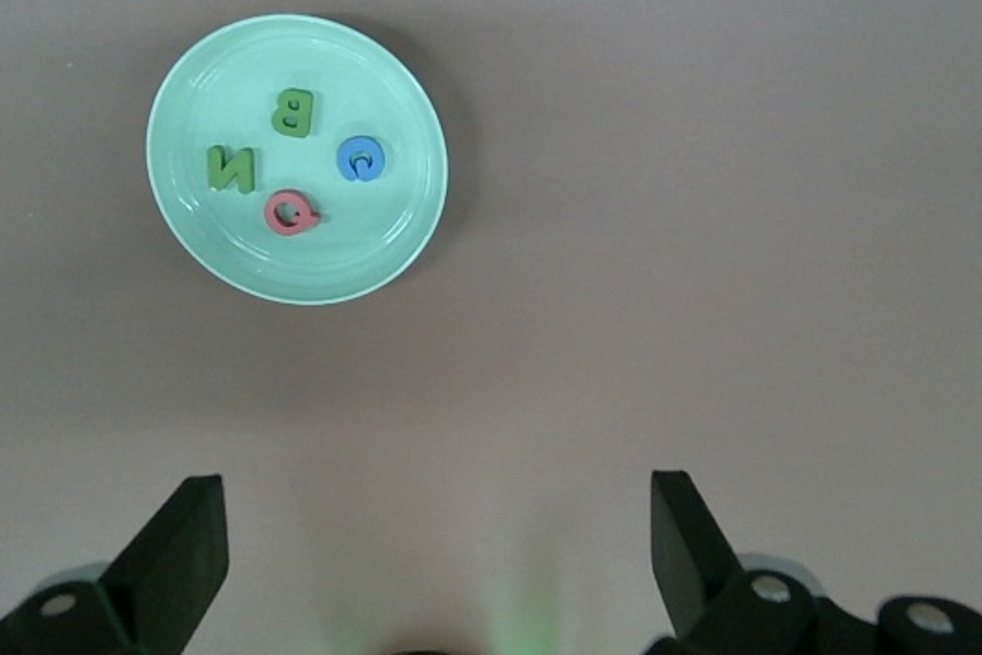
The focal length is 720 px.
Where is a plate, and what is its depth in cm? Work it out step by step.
Pixel: (298, 159)
Edges: (188, 51), (404, 266)
Span in the image = √((404 − 188)² + (266 − 51)²) = 305 px
Actual span ≈ 19.7 cm
Distance = focal length × actual span / span in the image = 720 × 19.7 / 305 = 46.5 cm
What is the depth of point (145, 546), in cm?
11.9
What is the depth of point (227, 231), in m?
0.510
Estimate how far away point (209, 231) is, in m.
0.505
